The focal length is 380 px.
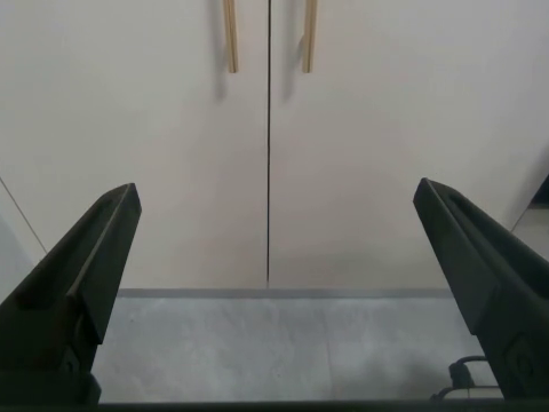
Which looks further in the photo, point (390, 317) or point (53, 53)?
point (390, 317)

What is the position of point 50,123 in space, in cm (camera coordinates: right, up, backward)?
(-26.6, 9.9, -42.5)

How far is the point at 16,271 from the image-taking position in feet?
1.898

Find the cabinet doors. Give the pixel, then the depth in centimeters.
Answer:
(402, 149), 48.3 centimeters

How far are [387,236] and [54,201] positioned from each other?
0.501 metres

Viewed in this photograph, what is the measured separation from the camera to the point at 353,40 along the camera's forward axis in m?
0.383

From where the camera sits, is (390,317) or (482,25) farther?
(390,317)

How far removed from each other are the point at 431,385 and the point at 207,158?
57.0 cm

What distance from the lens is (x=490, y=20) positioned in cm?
37.9

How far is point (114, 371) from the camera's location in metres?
0.669

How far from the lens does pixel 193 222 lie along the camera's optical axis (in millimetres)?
548

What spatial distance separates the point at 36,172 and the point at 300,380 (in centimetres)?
54.9

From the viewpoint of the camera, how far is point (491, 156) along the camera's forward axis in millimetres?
499

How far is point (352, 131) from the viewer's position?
458 millimetres

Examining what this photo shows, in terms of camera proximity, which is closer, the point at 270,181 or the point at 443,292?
the point at 270,181

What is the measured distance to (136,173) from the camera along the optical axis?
481 millimetres

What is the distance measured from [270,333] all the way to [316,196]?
338 millimetres

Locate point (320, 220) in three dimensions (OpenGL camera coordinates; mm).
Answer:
(68, -21, -562)
